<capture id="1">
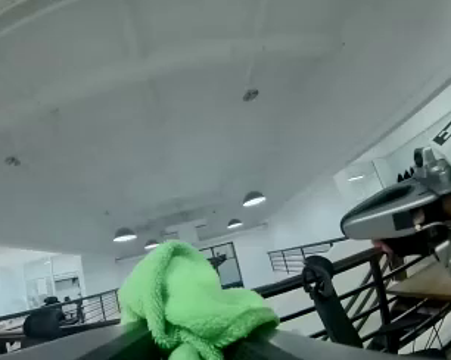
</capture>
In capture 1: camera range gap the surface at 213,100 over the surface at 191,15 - 4.0 ft
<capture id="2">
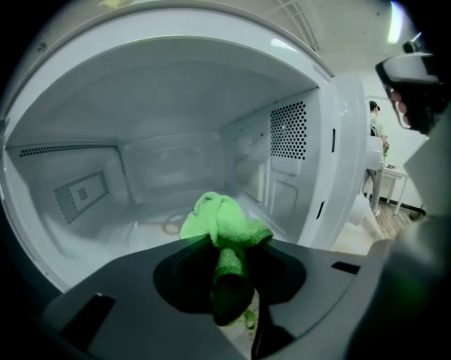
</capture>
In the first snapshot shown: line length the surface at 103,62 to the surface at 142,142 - 5.2 ft
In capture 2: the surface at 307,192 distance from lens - 0.3 ft
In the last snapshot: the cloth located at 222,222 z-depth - 0.3 ft
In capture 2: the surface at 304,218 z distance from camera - 0.3 ft
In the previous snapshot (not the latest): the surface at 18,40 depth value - 5.0 ft
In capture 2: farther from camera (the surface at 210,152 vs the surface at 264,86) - the surface at 210,152
